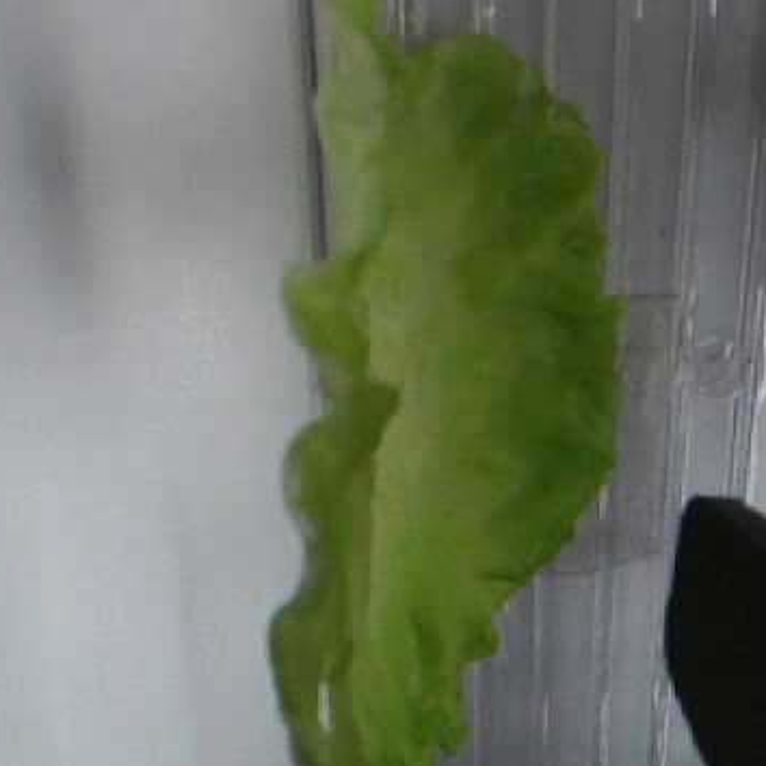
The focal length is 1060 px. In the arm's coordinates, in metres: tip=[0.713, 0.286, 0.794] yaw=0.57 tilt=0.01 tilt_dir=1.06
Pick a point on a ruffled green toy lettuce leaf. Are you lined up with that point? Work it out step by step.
Ruffled green toy lettuce leaf: pixel (459, 455)
Where the gripper would land: (305, 356)
Error right in the image: about 0.024 m
Error up in the image: about -0.009 m
Image right, in the arm's axes = (cos(yaw), sin(yaw)) = (cos(0.57), sin(0.57)) = (0.842, 0.540)
Image up, in the arm's axes = (-sin(yaw), cos(yaw)) = (-0.540, 0.842)
Move = error right * image right + error up * image up = 0.024 * (0.842, 0.540) + (-0.009) * (-0.540, 0.842) = (0.025, 0.005) m
Target = tip + move = (0.713, 0.286) + (0.025, 0.005) = (0.738, 0.291) m
Length of the move = sqrt(0.025^2 + 0.005^2) = 0.025 m
Lined up (within 0.02 m)? 0.025 >= 0.02, so no
